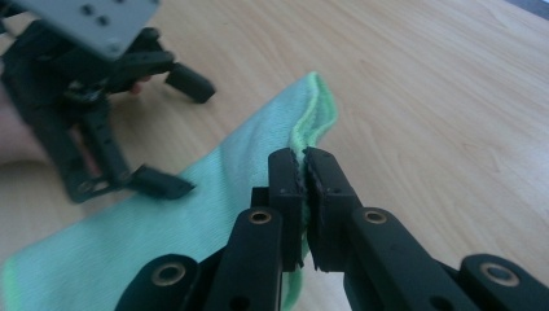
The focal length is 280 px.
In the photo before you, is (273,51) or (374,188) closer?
(374,188)

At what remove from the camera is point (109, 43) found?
13.7cm

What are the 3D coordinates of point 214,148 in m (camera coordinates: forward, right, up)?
(0.236, -0.050, 0.006)

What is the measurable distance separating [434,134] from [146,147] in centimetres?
24.6

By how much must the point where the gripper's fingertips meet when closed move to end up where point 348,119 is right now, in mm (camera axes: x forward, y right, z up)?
(137, 57, 38)

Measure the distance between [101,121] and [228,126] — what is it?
100mm

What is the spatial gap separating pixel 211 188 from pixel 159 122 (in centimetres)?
9.1

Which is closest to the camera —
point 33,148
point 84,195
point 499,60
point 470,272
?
point 470,272

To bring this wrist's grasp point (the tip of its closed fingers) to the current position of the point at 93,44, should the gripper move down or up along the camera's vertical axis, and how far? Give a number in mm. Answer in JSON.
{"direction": "up", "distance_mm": 59}

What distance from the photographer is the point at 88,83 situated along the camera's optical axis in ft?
0.577

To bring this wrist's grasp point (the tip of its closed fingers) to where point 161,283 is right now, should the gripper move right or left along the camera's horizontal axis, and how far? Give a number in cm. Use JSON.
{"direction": "left", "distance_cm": 3.0}

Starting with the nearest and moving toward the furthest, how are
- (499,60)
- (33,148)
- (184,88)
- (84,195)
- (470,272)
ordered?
(470,272) → (84,195) → (33,148) → (184,88) → (499,60)

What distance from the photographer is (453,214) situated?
20.1 centimetres

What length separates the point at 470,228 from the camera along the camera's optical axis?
0.195 metres

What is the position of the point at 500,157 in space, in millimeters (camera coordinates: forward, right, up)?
(224, 182, -2)

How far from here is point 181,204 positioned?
204mm

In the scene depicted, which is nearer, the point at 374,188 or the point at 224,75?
the point at 374,188

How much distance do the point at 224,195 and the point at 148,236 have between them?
5.9 cm

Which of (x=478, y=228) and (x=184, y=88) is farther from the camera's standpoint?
(x=184, y=88)

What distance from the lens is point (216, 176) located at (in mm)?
214

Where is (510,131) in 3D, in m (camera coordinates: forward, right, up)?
(0.237, 0.201, 0.020)

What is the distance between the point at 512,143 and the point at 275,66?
0.220m

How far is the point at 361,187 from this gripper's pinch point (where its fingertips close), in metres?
0.119

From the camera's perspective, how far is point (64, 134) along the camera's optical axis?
161 mm

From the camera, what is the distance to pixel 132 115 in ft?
0.851

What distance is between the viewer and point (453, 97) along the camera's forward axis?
0.851 feet
